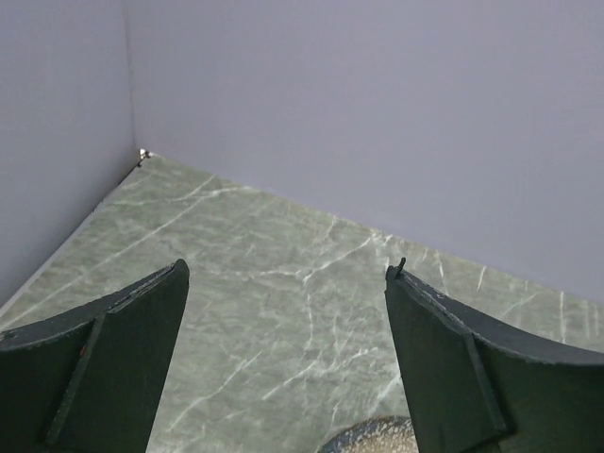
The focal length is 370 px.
**Question:** For alignment with the speckled plate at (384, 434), what lateral step should the arm take? Round it.
**Answer:** Something like 4 inches right.

**Question:** From this vantage point, how far off is the speckled plate? Round it.
**Answer:** Maybe 16 inches.

